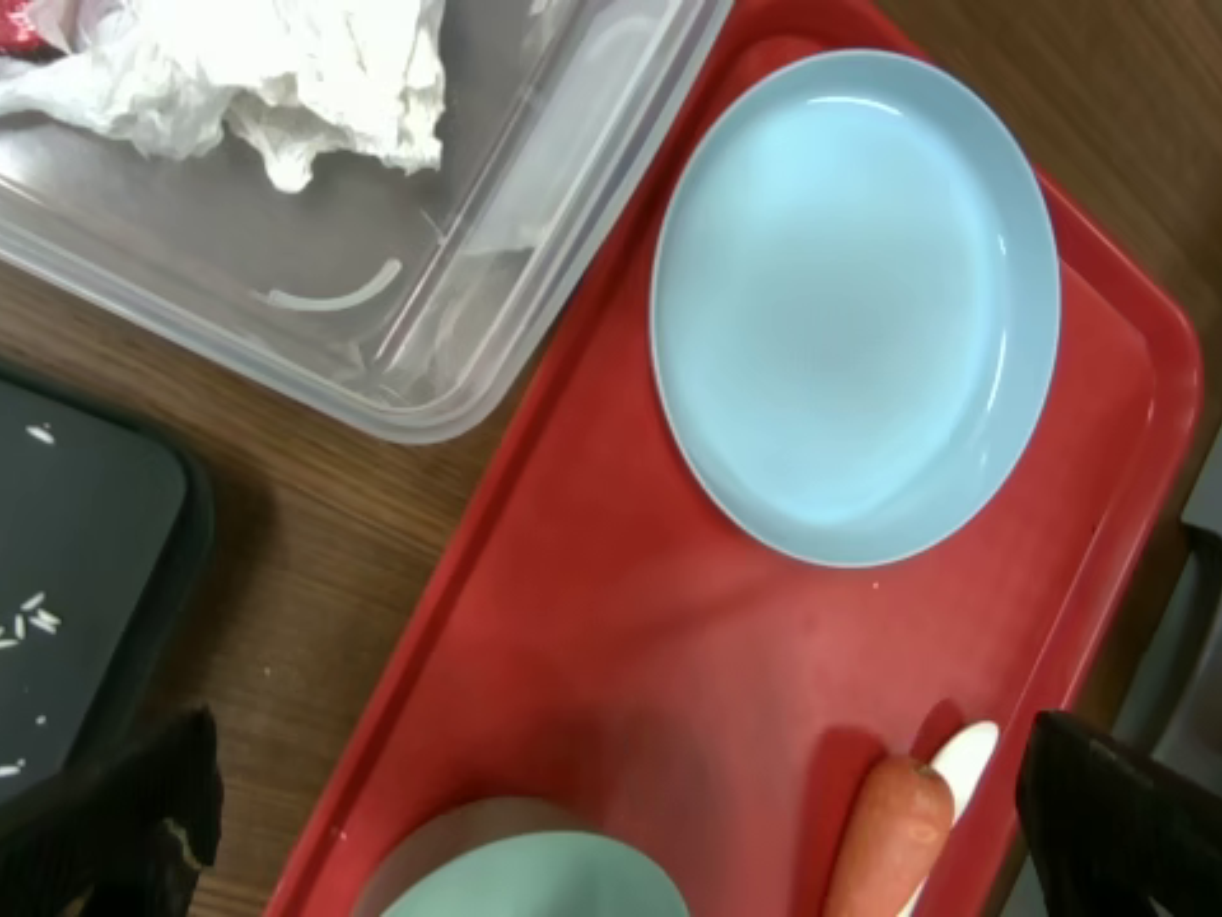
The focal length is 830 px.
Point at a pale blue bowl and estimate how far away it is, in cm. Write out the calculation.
Position in the image: (859, 268)
Opposite edges: (855, 52), (855, 566)
Apparent size = 566 − 52 = 514 px
Physical size ≈ 18.8 cm
Distance from the camera = focal length × physical size ÷ apparent size = 830 × 18.8 ÷ 514 = 30.4 cm
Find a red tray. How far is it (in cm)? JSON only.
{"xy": [655, 676], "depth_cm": 30.6}
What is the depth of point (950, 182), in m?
0.326
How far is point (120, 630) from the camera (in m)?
0.234
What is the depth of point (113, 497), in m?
0.229
